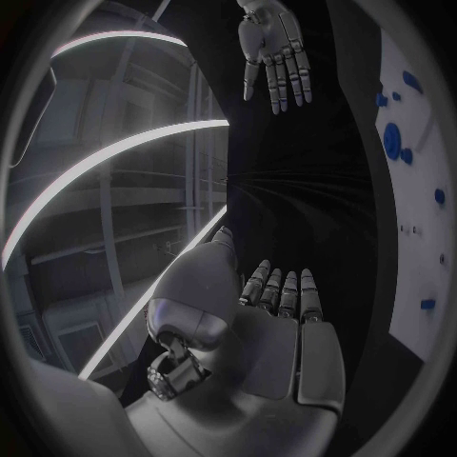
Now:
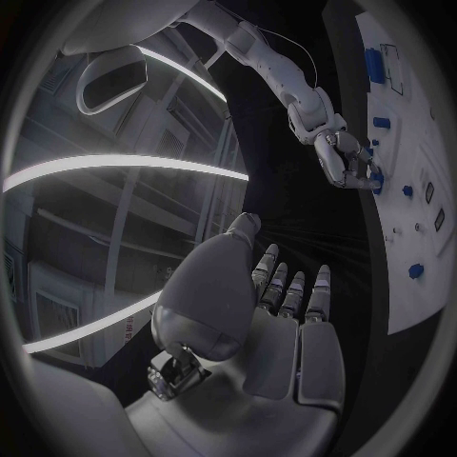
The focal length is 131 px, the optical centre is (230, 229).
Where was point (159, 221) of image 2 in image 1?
[145, 201]
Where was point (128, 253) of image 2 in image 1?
[124, 246]
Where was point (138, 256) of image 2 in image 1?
[135, 244]
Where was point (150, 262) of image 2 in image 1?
[148, 243]
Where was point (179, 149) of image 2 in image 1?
[146, 116]
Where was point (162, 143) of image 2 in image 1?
[126, 119]
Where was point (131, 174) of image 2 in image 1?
[104, 168]
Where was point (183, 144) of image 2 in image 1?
[149, 109]
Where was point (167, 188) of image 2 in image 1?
[144, 163]
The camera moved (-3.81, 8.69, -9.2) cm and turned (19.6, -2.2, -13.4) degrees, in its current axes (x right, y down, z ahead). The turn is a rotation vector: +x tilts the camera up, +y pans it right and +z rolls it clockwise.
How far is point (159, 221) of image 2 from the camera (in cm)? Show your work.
Same point in image 1: (145, 201)
Lens distortion: too large to triangulate
Depth ≈ 203.1 cm
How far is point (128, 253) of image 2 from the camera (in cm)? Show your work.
Same point in image 1: (124, 246)
Lens distortion: too large to triangulate
Depth ≈ 191.2 cm
